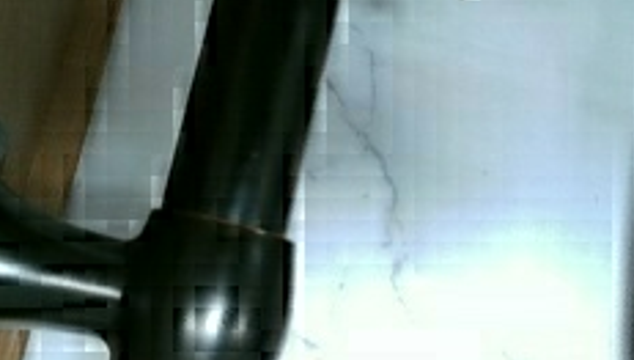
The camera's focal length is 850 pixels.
Is pixel (418, 300) less than 40 cm from the camera? (yes/no)
yes
Pixel (624, 92) — depth?
22.5 cm
Depth estimate for pixel (498, 284), please.
21.8 cm
depth from camera for pixel (511, 39)
22.5 cm
Tell me the distance from the viewpoint to pixel (399, 281).
21.7 cm
